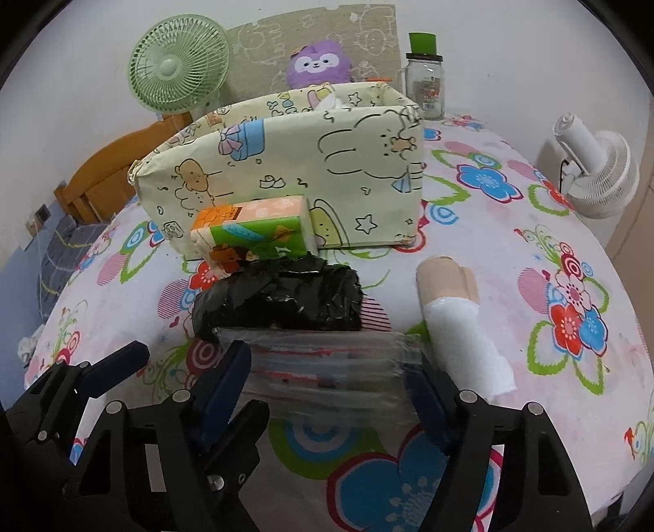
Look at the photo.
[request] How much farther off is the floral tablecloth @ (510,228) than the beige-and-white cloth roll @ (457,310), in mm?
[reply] By about 54 millimetres.
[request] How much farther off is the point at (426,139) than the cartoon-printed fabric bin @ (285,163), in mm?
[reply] By about 182 millimetres.
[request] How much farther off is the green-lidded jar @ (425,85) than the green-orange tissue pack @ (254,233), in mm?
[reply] By about 204 millimetres.
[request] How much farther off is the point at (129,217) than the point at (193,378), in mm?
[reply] By about 181 millimetres.
